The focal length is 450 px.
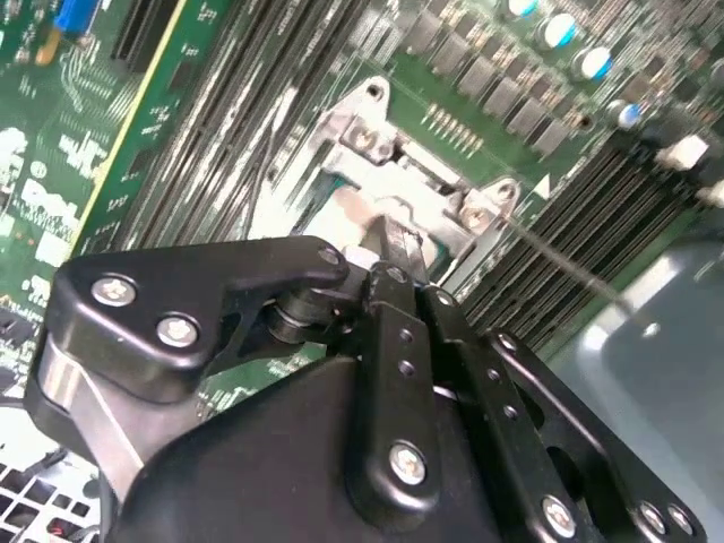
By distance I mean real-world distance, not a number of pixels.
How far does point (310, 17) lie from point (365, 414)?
0.119m

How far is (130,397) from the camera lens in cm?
6.8

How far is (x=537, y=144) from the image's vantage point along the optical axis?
0.476 feet

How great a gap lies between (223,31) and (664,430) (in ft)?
0.596

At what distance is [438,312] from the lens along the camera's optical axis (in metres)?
0.123

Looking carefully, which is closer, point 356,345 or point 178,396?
point 178,396

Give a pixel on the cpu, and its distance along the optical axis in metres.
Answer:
(360, 208), 0.154 metres

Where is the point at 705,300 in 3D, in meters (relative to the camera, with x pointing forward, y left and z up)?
(0.148, -0.116, -0.011)

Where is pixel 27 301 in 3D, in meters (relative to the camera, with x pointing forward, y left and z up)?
(0.182, 0.136, -0.014)

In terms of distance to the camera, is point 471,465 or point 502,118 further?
point 502,118

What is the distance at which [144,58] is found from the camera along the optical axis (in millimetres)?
136

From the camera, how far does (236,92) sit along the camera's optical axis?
0.470 feet

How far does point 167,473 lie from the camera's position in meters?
0.055

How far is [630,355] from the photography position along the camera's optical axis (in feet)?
0.530

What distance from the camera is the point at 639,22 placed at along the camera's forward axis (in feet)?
0.441

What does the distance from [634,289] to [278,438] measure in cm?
15.9

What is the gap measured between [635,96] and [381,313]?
11.4 centimetres

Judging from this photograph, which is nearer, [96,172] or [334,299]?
[334,299]
